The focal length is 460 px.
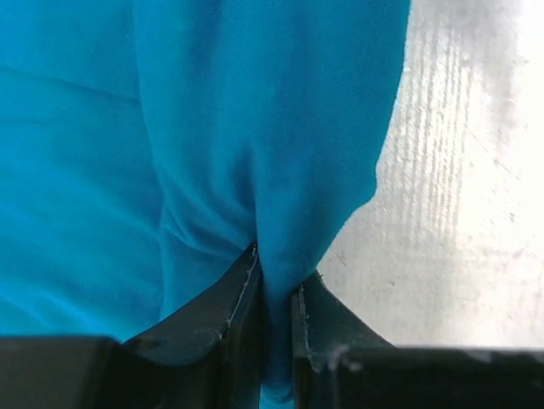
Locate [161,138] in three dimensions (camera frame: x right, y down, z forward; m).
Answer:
(-0.033, -0.020, 0.141)

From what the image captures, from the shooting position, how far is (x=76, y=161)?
0.155 meters

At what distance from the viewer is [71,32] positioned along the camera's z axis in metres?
0.145

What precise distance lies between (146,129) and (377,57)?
0.236ft

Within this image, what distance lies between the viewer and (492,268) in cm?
15.7

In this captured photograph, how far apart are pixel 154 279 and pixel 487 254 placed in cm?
11.7

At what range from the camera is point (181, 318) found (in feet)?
0.294

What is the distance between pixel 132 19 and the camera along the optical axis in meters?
0.142

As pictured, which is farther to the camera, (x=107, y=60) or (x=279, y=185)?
(x=107, y=60)

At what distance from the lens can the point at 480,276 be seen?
0.520 feet

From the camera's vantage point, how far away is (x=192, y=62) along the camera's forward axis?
0.446ft

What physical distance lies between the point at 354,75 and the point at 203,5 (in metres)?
0.049

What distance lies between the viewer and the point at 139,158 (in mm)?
154

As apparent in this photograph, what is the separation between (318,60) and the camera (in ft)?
0.399

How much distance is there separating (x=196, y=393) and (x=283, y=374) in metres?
0.069

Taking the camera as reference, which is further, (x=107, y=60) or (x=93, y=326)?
(x=93, y=326)

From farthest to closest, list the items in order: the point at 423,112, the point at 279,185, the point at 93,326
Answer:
the point at 93,326
the point at 423,112
the point at 279,185

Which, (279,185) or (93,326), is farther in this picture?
(93,326)

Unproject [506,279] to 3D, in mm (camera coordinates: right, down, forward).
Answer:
(83, 27, 158)

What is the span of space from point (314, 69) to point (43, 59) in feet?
0.288

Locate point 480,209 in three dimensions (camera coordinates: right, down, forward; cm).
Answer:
(7.1, 0.2, 15.2)

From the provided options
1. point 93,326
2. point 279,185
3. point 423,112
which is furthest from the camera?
point 93,326

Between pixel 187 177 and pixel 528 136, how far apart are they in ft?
0.359
